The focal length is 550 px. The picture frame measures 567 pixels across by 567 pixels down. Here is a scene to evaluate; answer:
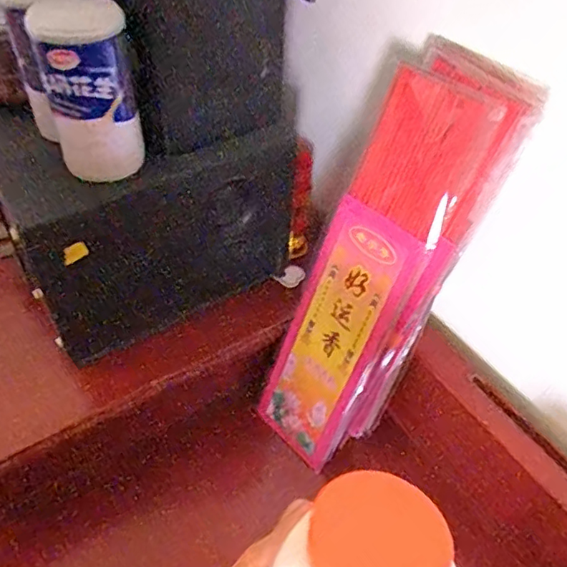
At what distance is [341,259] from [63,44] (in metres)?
0.287

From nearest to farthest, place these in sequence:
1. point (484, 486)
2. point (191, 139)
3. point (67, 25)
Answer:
1. point (67, 25)
2. point (191, 139)
3. point (484, 486)

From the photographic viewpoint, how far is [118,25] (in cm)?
38.2

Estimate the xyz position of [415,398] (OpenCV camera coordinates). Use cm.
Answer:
(13.5, 11.7, 56.2)

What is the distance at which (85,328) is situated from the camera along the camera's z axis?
57.0 centimetres

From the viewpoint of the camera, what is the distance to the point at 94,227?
509mm

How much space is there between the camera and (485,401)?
21.02 inches

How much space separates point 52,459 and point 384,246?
41.4 cm

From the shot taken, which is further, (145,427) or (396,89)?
(145,427)

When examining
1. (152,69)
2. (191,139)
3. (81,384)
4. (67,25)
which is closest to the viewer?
(67,25)

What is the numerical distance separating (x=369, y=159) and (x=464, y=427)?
276mm

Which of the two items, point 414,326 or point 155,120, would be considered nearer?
point 155,120

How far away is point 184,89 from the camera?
0.441m

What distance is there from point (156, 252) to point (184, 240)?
30 mm

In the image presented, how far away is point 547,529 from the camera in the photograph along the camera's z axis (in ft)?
1.600

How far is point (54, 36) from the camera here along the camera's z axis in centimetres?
36.9

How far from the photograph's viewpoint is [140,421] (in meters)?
0.617

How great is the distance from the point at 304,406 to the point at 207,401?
0.123 meters

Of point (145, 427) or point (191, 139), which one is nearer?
point (191, 139)

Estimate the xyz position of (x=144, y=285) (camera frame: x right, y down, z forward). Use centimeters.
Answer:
(-14.4, 0.2, 56.8)

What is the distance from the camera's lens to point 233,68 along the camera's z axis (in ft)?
1.518

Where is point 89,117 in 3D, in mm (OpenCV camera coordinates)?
(-143, -123, 408)

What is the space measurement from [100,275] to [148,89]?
20.7cm
